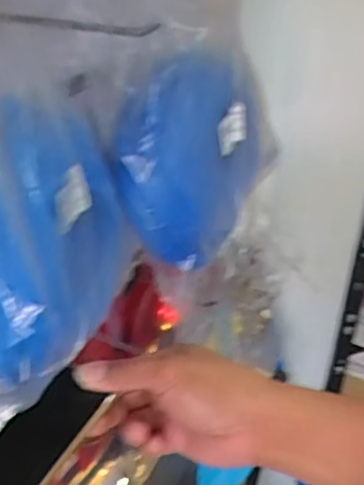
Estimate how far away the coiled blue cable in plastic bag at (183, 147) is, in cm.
47.4
